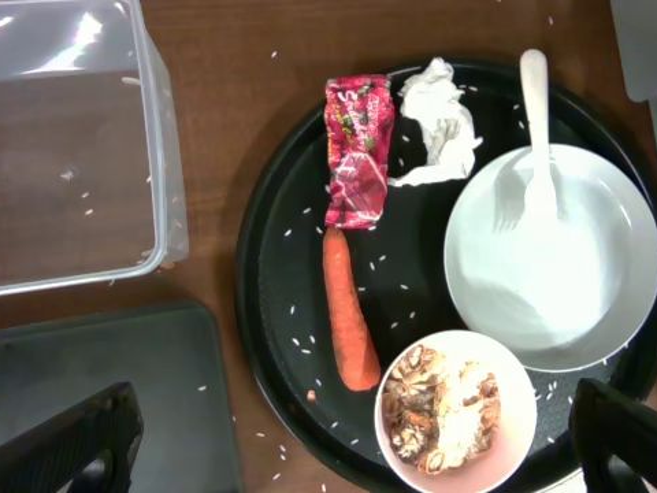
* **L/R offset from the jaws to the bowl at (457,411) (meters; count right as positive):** 0.077
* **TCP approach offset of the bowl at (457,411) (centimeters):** 18.3
